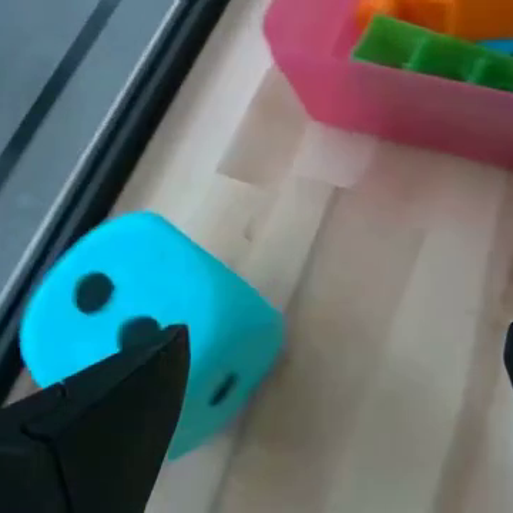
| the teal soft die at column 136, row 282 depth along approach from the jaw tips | 6.7 centimetres |
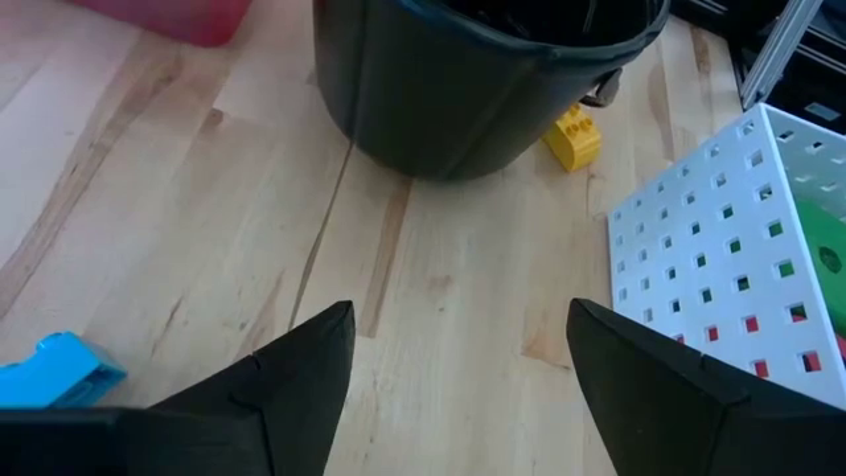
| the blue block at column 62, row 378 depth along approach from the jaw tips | 3.4 centimetres |
